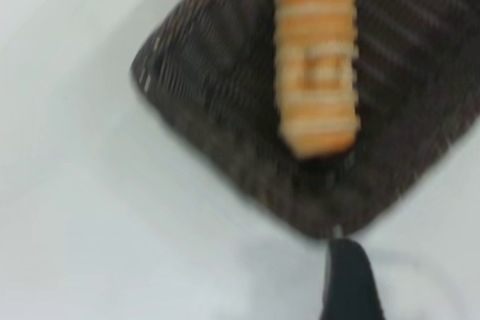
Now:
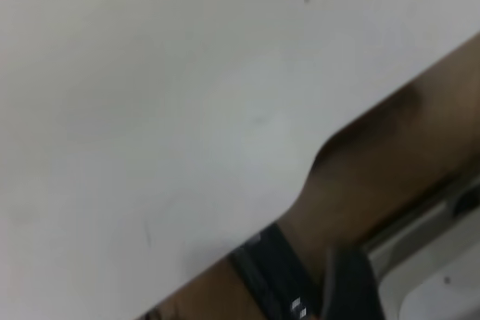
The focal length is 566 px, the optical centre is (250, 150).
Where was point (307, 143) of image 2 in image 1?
out of view
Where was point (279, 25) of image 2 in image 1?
out of view
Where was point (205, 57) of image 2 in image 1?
out of view
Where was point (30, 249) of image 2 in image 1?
out of view
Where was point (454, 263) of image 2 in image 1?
out of view
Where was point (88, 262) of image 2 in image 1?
out of view
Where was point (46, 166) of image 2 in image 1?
out of view
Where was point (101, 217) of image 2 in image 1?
out of view
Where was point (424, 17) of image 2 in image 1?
out of view
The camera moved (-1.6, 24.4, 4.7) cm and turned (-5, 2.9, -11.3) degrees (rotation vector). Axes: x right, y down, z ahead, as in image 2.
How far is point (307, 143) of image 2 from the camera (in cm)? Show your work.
Match in image 1: out of view, so can't triangulate
Depth ≈ 38.8 cm
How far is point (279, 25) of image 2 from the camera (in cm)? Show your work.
Match in image 1: out of view, so can't triangulate
Depth ≈ 39.7 cm
